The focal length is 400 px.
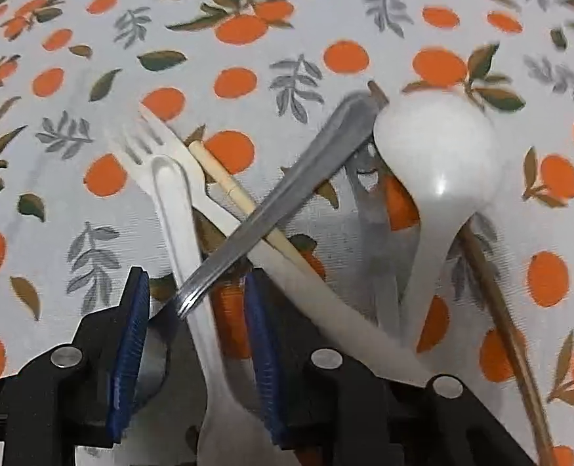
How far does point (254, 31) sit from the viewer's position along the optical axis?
182mm

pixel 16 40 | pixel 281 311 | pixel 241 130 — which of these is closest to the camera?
pixel 281 311

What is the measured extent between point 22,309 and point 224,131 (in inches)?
4.40

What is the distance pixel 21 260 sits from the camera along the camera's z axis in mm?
143

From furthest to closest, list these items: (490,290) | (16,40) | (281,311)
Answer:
(16,40), (490,290), (281,311)

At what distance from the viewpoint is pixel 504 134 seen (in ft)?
0.494

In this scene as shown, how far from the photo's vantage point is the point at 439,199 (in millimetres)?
124

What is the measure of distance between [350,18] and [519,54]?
0.091m

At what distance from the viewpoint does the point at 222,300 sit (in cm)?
13.4

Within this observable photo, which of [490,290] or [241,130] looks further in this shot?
[241,130]

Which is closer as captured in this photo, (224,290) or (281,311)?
(281,311)

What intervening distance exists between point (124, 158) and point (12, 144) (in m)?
0.072

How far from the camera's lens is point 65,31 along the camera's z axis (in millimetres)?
201

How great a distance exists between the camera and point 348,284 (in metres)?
0.134

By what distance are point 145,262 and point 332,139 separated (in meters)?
0.084

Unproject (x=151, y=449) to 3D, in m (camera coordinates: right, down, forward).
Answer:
(-0.040, 0.074, 0.116)

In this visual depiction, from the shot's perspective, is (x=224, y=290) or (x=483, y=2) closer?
(x=224, y=290)

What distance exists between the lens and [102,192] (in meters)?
0.154

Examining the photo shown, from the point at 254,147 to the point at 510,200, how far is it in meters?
0.104

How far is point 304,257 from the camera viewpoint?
0.137m

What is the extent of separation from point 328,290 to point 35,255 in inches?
4.62

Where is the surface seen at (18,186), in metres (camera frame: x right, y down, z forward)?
(-0.125, -0.019, 0.158)

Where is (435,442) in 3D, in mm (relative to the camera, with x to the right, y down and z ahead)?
(28, 38, 62)
